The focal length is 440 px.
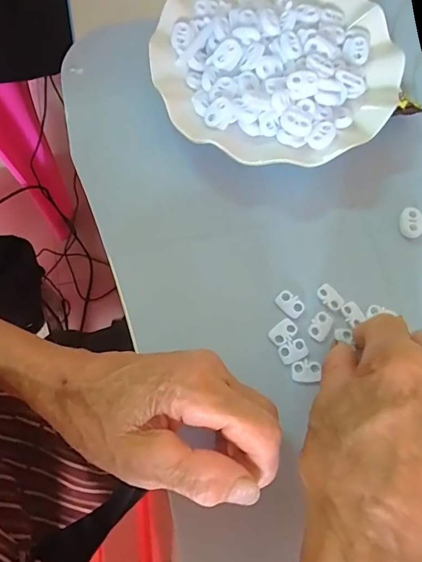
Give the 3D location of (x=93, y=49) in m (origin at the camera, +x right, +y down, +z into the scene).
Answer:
(-0.092, -0.182, 0.335)

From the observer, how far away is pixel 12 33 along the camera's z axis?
25.90 inches

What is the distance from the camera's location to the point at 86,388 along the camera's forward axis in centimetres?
20.9

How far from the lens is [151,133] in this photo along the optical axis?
0.298 meters

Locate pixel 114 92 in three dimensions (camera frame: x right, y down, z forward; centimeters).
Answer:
(-7.1, -14.0, 31.7)

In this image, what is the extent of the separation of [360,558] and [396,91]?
29.1cm

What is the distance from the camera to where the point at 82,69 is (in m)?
0.334

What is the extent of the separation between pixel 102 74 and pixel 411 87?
0.240 metres

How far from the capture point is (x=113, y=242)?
290 mm

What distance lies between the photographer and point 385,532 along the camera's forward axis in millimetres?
168

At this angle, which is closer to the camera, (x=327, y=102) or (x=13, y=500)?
(x=327, y=102)

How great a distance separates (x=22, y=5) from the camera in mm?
632

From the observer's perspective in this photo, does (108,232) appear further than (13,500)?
No

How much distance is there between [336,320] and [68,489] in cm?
27.5

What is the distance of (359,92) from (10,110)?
26.05 inches

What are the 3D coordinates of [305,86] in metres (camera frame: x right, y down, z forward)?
(0.065, -0.134, 0.299)

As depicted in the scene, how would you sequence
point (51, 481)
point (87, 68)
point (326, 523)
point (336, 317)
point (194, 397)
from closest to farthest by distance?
point (326, 523) → point (194, 397) → point (336, 317) → point (87, 68) → point (51, 481)

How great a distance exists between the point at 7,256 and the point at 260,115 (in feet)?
2.013

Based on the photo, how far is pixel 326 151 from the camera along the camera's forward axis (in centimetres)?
29.9

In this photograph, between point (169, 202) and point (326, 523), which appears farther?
point (169, 202)

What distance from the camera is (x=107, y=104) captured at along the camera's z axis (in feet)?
1.042

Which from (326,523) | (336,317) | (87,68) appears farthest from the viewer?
(87,68)
